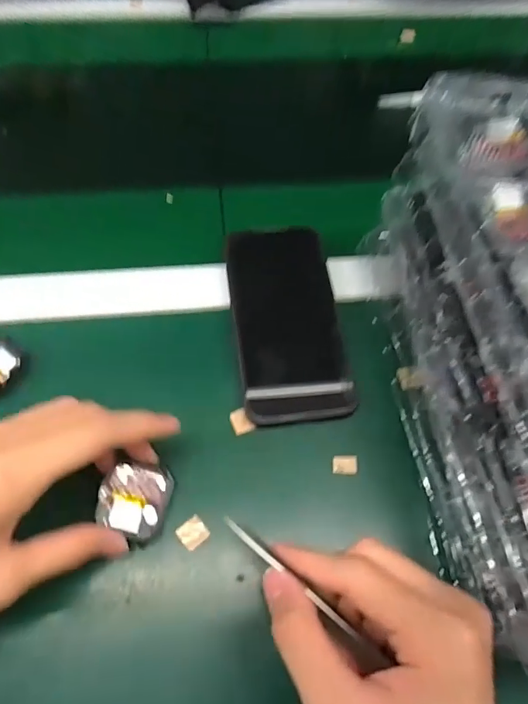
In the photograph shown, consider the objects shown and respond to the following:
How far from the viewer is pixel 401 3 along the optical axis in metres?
0.63

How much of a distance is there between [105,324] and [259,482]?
0.516 ft

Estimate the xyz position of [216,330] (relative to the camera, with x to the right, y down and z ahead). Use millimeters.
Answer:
(-35, -15, 334)

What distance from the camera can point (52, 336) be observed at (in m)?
0.33

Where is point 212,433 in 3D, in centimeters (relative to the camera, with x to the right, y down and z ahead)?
(-3.4, 5.4, 30.8)

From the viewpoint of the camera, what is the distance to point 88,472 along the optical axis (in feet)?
0.88

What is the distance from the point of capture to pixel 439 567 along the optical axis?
0.894 feet

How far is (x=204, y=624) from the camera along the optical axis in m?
0.26

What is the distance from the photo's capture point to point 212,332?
13.13 inches

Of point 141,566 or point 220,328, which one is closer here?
point 141,566

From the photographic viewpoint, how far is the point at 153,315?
1.108 ft

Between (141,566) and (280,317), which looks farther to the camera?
(280,317)

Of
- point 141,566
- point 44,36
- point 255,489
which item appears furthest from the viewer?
point 44,36

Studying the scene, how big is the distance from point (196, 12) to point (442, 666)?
67.7 cm

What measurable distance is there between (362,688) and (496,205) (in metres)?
0.24

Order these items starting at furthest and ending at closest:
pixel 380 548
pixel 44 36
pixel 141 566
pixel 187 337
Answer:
pixel 44 36 > pixel 187 337 > pixel 141 566 > pixel 380 548

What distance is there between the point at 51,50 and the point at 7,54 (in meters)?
0.06

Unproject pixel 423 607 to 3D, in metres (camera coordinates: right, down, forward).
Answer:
(0.068, 0.109, 0.196)

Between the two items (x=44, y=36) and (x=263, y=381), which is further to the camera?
(x=44, y=36)

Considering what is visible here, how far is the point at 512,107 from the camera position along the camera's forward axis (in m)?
0.27

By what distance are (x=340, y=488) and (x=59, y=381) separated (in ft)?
0.66

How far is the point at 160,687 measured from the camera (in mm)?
248

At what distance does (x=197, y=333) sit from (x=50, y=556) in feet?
0.54
